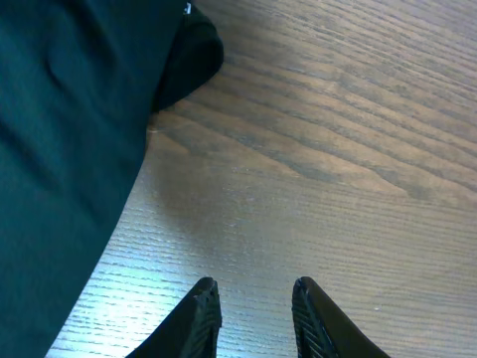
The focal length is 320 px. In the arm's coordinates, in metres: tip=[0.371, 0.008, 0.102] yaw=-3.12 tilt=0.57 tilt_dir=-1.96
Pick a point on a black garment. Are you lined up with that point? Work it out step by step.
Black garment: pixel (52, 65)
Spot straight below the gripper: (210, 243)
Gap right in the image ≈ -0.085 m
Gap up in the image ≈ 0.095 m
Image right, in the arm's axes = (cos(yaw), sin(yaw)) = (cos(-3.12), sin(-3.12)) = (-1.000, -0.022)
Image up, in the arm's axes = (-sin(yaw), cos(yaw)) = (0.022, -1.000)
Move = gap right × image right + gap up × image up = -0.085 × (-1.000, -0.022) + 0.095 × (0.022, -1.000) = (0.087, -0.093) m
Goal = tip + move = (0.371, 0.008) + (0.087, -0.093) = (0.458, -0.085) m
Length of the move = √(0.087² + (-0.093)²) = 0.127 m
Lined up (within 0.02 m)? 0.127 ≥ 0.02, so no
